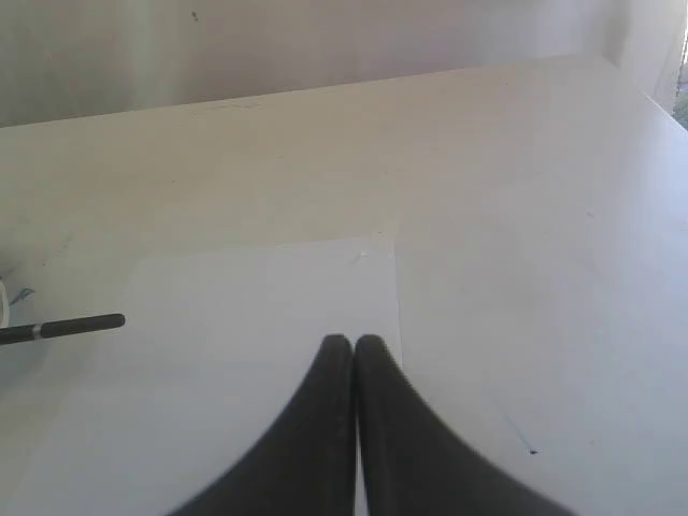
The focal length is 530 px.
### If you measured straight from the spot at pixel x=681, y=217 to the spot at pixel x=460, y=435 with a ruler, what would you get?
~253mm

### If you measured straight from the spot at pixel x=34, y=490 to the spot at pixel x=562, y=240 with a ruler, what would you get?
~371mm

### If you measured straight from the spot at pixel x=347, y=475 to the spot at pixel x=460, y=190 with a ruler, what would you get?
~398mm

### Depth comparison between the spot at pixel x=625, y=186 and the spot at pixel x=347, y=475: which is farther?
The spot at pixel x=625, y=186

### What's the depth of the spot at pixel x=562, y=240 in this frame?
~396mm

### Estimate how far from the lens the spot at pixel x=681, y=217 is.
~398mm

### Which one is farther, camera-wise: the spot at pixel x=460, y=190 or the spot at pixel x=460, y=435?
The spot at pixel x=460, y=190

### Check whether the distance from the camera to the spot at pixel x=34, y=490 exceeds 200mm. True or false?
True

